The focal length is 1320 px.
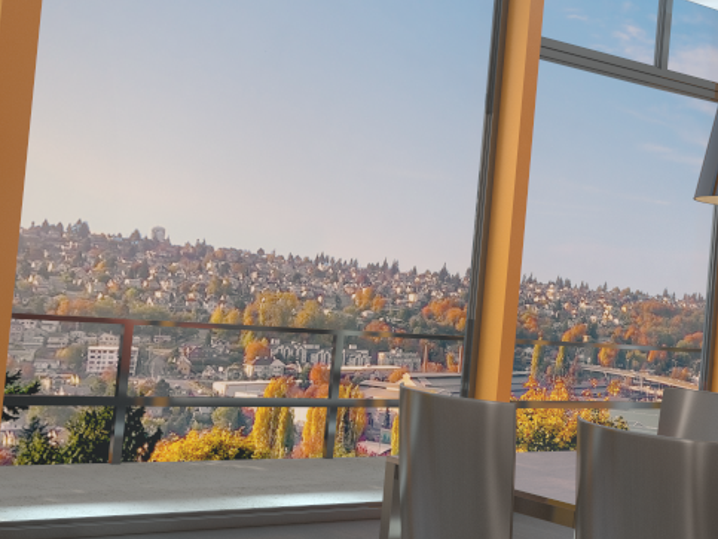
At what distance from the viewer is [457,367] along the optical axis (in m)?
7.37

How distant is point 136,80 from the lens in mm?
5939

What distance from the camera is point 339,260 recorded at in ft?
22.2

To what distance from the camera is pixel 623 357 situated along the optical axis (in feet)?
27.2

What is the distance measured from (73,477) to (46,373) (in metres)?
0.49

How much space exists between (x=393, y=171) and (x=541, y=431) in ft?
6.33

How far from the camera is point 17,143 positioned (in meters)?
5.38

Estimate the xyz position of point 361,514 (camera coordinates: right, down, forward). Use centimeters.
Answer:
(1, 128, 693)

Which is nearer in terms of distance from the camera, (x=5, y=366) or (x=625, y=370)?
(x=5, y=366)

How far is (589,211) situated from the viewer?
26.3ft

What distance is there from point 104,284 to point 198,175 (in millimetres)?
700

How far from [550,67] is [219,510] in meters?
3.24

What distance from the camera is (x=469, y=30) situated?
728 centimetres

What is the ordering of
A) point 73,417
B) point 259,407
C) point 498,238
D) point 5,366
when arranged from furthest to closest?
point 498,238 → point 259,407 → point 73,417 → point 5,366

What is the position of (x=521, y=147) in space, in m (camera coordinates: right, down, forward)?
(0.89, -0.68, 7.31)

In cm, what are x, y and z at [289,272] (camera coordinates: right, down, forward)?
(-35, 1, 657)

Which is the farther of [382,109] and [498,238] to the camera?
[498,238]

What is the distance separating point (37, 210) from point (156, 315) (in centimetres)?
78

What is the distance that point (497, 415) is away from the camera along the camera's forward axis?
374 cm

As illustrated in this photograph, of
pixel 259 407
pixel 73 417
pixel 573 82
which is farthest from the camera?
pixel 573 82

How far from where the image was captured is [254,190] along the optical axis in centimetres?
641

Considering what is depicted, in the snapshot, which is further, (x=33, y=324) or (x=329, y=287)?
(x=329, y=287)

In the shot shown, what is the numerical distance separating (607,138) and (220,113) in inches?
112
